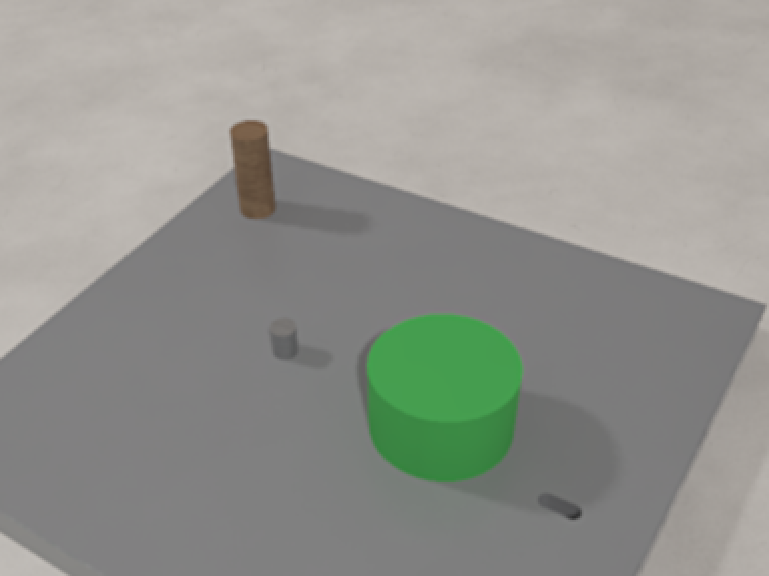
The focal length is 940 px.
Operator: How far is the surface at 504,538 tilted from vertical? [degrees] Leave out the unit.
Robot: 90
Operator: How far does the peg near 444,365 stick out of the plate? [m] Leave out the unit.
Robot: 0.024
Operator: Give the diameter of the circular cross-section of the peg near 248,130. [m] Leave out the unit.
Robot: 0.013
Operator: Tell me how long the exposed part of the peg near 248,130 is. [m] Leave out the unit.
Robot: 0.032
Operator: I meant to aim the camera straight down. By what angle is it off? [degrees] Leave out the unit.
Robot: 50
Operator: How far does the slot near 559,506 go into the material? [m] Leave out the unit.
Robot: 0.006
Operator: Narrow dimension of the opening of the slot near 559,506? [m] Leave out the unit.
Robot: 0.005
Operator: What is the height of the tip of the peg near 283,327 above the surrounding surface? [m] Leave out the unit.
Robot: 0.010
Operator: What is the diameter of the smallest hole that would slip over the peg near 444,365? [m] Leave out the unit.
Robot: 0.040
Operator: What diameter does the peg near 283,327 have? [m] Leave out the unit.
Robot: 0.008
